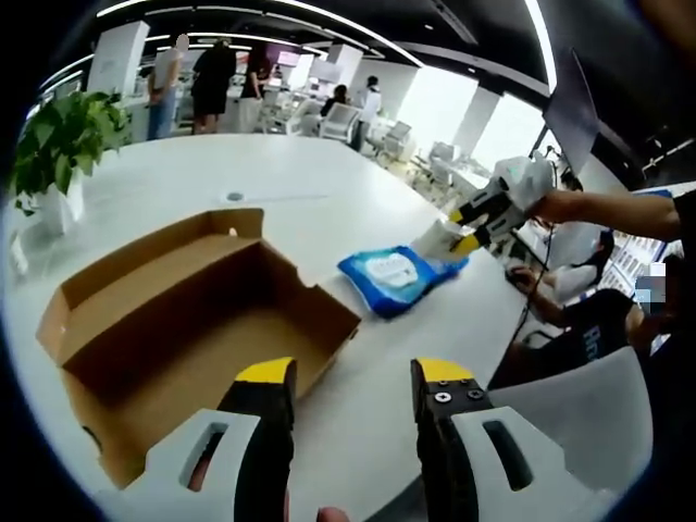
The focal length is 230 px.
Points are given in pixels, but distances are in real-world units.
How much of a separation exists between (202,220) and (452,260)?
419 mm

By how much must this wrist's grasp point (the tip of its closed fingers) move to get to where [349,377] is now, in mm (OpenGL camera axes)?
(-5, -97, -136)

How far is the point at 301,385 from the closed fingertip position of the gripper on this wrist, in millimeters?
149

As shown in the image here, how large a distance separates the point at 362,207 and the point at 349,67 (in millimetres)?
6529

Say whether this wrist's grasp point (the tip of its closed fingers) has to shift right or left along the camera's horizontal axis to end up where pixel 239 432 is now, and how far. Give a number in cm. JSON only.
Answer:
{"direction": "left", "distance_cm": 3.1}

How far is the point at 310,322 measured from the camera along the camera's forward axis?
0.265 metres

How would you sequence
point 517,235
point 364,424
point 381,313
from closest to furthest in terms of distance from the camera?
point 364,424, point 381,313, point 517,235

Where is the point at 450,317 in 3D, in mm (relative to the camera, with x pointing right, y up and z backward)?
(181, -109, -404)

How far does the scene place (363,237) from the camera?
0.504 m

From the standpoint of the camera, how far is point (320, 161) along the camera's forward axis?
799 millimetres

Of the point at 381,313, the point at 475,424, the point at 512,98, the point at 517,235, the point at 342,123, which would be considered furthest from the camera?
the point at 512,98

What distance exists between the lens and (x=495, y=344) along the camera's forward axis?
0.383 metres

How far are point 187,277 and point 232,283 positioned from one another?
70 millimetres

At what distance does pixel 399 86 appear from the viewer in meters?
4.532

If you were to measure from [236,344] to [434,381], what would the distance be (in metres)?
0.238

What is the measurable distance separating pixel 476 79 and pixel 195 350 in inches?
235.44

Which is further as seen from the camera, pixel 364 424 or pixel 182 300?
pixel 364 424

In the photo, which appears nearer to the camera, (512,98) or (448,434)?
(448,434)

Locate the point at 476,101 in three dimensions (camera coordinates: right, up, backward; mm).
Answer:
(2669, 3486, -3664)

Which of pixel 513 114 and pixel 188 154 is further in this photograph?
pixel 513 114

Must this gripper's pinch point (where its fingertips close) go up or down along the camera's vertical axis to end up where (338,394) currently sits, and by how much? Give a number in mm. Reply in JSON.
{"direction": "down", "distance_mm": 109}

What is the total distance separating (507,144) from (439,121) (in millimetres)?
1629

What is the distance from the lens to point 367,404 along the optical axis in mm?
239

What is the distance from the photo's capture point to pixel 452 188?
340.9 cm

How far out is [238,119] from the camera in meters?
2.154

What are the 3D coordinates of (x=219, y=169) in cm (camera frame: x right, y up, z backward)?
(-38.7, 25.7, -53.2)

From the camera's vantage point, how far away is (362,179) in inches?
30.73
